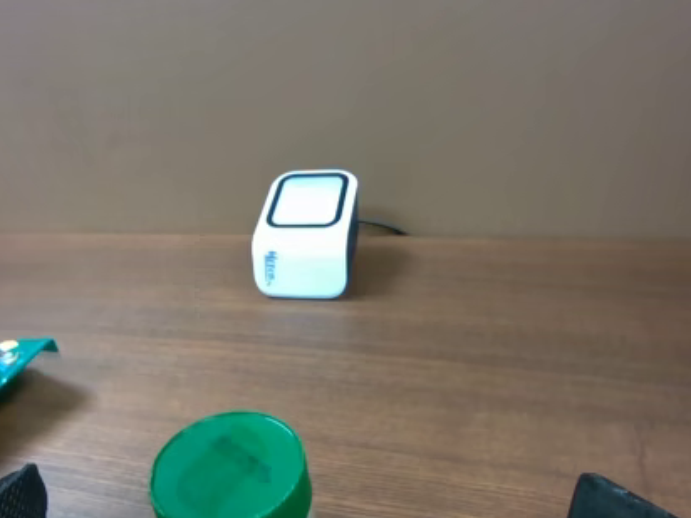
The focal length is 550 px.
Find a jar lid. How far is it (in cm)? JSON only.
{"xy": [232, 485], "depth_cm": 21.5}
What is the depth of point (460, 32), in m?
0.514
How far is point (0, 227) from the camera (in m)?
0.796
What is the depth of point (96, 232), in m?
0.754
